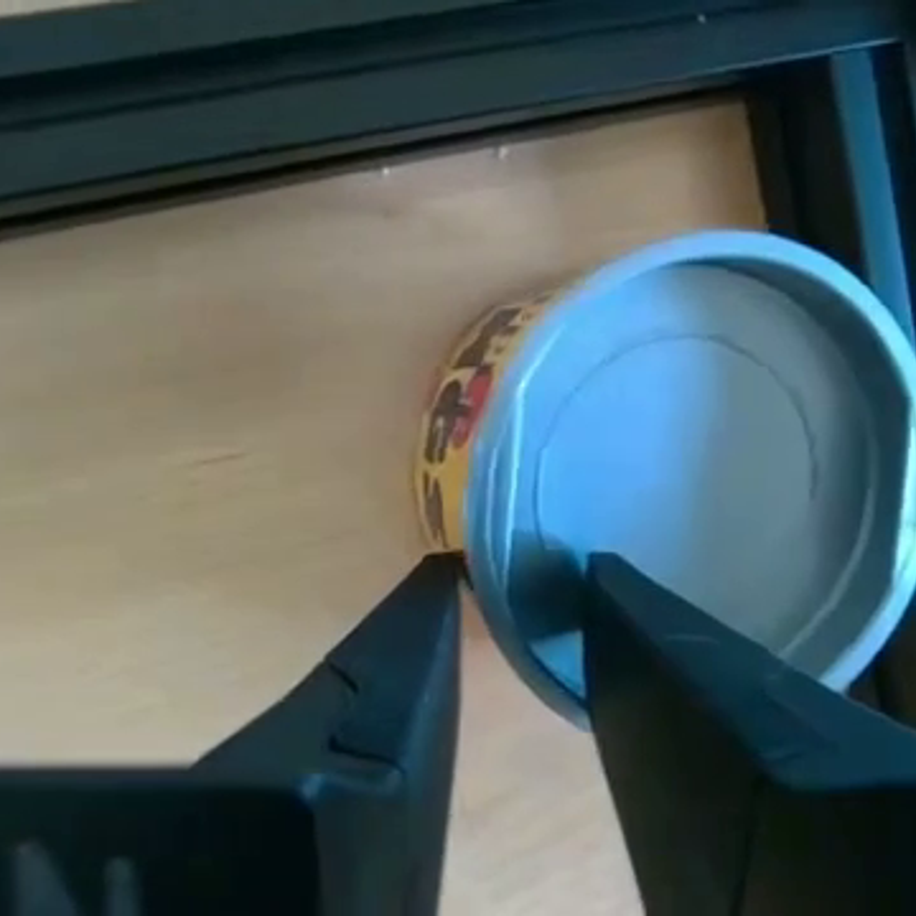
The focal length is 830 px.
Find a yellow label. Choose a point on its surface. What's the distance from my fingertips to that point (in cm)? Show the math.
Where the fingertips would meet: pixel (524, 598), depth: about 10.9 cm
Yellow label: pixel (461, 382), depth: about 11.2 cm
Forward = object depth - fingertip depth = 11.2 - 10.9 = 0.3 cm
Right of the fingertips: about -0.8 cm
Down from the fingertips: about -2.9 cm
Total distance = sqrt(forward^2 + right^2 + down^2) = sqrt(0.3^2 + (-0.8)^2 + (-2.9)^2) = 3.0 cm
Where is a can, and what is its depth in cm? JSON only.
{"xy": [678, 423], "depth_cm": 10.8}
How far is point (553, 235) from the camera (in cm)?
13.0
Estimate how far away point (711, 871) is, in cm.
6.8
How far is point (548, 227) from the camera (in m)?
0.130
